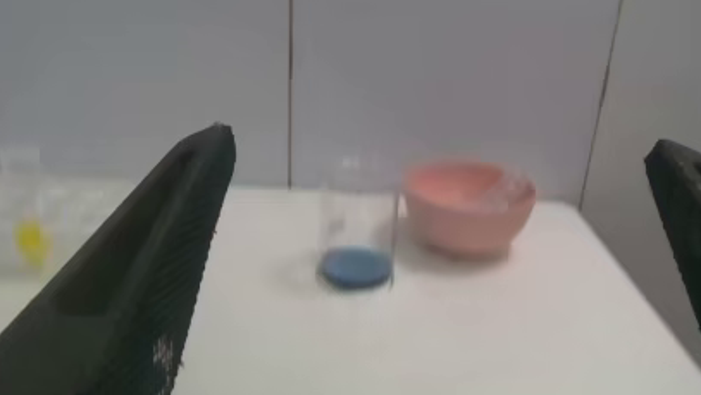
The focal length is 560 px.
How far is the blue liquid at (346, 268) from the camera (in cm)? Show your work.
True size ≈ 6.8 cm
Edges: (321, 268), (391, 268)
Size in the image = 391 − 321 = 70 px
Depth = focal length × true size / size in the image = 560 × 6.8 / 70 = 54.4 cm
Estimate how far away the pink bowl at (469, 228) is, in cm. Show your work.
True size ≈ 12.7 cm
Edges: (407, 208), (531, 208)
Size in the image = 531 − 407 = 124 px
Depth = focal length × true size / size in the image = 560 × 12.7 / 124 = 57.4 cm
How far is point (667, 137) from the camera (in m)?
0.751
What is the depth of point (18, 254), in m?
0.519
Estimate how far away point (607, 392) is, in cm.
42.9
